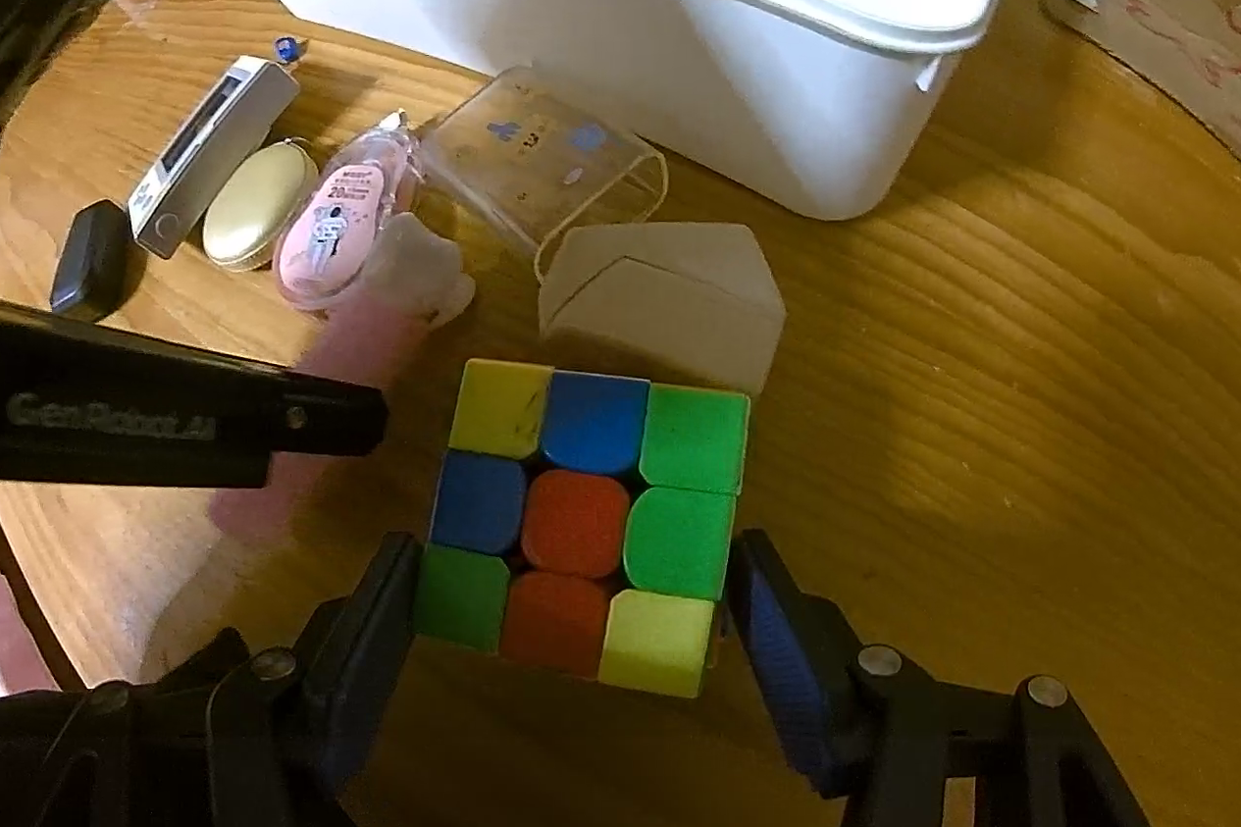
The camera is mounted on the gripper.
### Could you tell me the width of the colourful cube at column 583, row 500?
53 millimeters

### Can you tell how far the colourful cube at column 583, row 500 is from the camera?
102 millimeters

